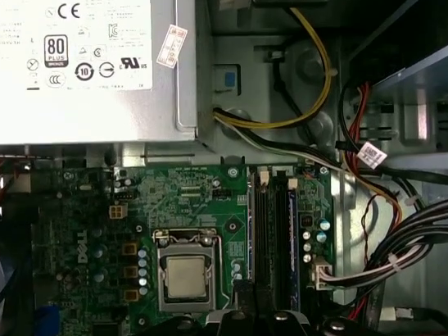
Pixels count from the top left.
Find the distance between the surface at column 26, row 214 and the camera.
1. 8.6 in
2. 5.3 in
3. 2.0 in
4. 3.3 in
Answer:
1.
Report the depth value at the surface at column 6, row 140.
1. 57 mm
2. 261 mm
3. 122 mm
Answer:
3.
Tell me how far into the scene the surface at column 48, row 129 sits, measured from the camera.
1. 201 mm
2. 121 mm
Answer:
2.
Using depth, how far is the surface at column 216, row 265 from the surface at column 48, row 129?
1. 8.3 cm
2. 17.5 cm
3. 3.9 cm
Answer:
2.
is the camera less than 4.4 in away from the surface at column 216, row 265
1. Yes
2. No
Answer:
2.
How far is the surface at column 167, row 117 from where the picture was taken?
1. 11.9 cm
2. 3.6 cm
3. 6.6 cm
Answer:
1.
